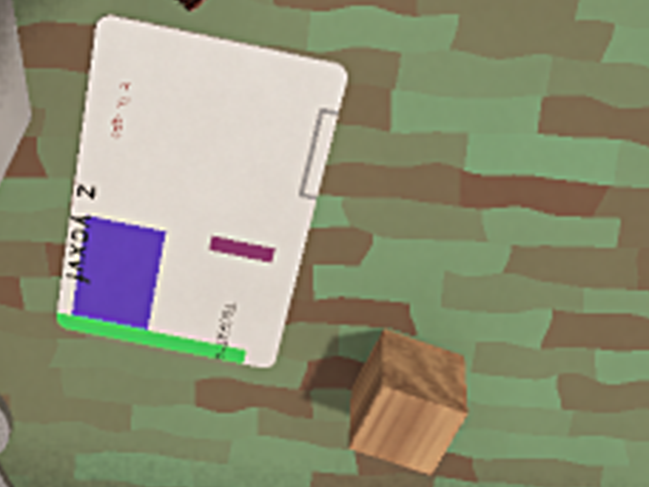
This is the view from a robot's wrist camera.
(1) Need depth of the card at (194, 189) from the camera.
[a] 0.477 meters [b] 0.301 meters [c] 0.189 meters [d] 0.119 meters
Solution: b
(2) Is distance camera to the surface at (340, 78) smaller than 0.62 meters?
[a] Yes [b] No
Solution: a
(3) Less than 0.2 meters from the camera: is that where the surface at (237, 320) is?
[a] Yes [b] No
Solution: b
(4) Say the depth of the surface at (166, 92).
[a] 0.188 meters [b] 0.287 meters [c] 0.438 meters
Solution: b
(5) Let me know the depth of the surface at (402, 263).
[a] 0.311 meters [b] 0.208 meters
Solution: a
(6) Find the distance between the surface at (237, 320) and the card at (194, 189).
[a] 0.072 meters [b] 0.038 meters
Solution: b
(7) Quick check: how far is the surface at (340, 78) from the surface at (562, 163)?
[a] 0.032 meters [b] 0.088 meters [c] 0.053 meters
Solution: c
(8) Report the point-to-point distance between the surface at (169, 129) and the surface at (166, 92).
Solution: 0.009 meters.
